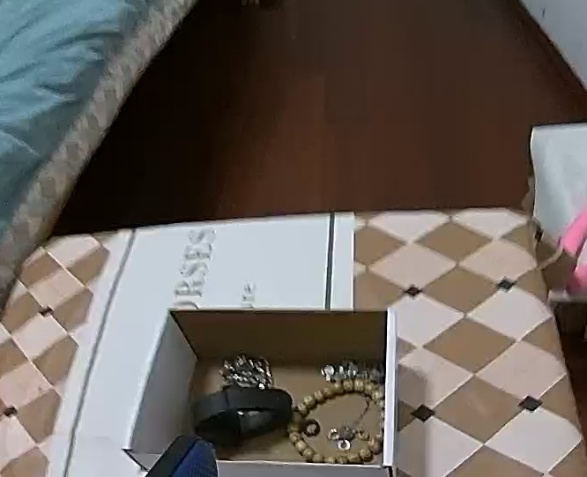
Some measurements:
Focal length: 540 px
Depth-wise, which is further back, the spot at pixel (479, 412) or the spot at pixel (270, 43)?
spot at pixel (270, 43)
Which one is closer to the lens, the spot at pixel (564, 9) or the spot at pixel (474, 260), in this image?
spot at pixel (474, 260)
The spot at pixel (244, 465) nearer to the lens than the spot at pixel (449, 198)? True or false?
true
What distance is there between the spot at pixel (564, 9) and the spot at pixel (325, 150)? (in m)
0.86
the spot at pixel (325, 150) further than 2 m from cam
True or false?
false
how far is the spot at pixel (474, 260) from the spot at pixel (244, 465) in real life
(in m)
0.29
